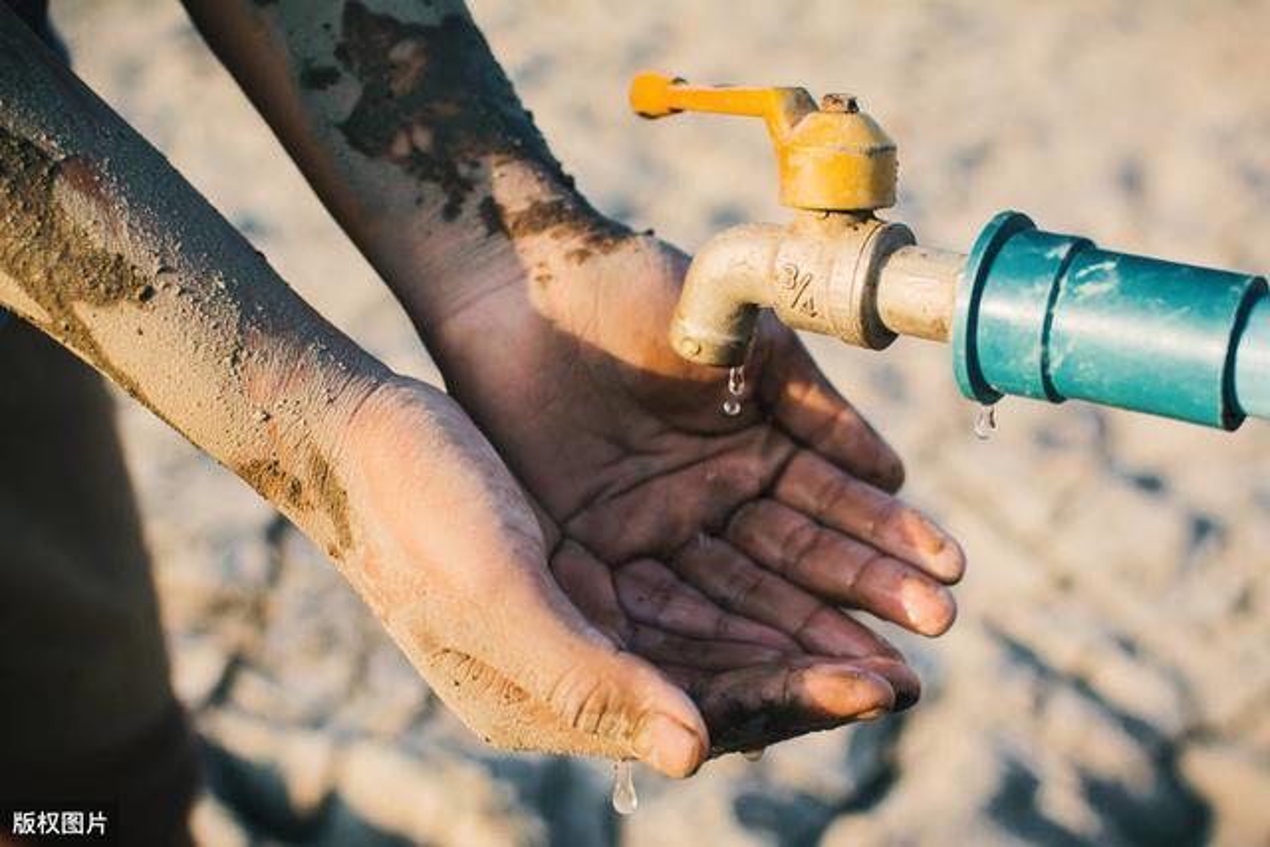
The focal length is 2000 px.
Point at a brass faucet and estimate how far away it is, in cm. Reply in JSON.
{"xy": [818, 241], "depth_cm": 53.4}
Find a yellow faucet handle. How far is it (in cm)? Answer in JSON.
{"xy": [798, 137], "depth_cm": 53.1}
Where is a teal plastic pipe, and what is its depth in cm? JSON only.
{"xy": [1108, 328], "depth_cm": 47.2}
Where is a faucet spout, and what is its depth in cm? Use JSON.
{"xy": [804, 286], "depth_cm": 53.7}
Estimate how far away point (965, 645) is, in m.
0.781
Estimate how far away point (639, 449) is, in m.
0.657
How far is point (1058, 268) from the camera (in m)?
0.480
